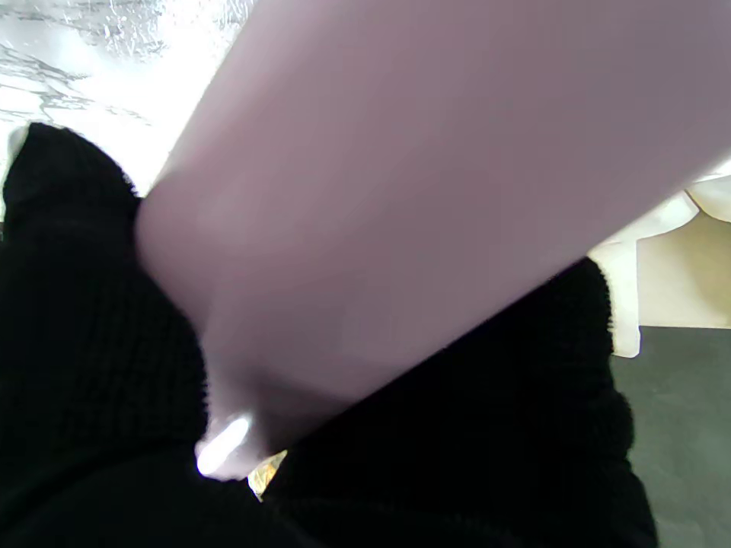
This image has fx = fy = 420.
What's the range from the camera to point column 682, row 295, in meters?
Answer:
0.476 meters
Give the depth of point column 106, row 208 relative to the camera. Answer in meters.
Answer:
0.076 meters
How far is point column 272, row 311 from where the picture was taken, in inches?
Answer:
2.9 inches
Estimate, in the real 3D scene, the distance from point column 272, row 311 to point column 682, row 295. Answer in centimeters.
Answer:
56.3 centimeters
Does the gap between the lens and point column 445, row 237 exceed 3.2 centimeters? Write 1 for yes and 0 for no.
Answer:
1
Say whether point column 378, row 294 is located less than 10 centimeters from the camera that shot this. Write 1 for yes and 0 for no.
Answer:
1
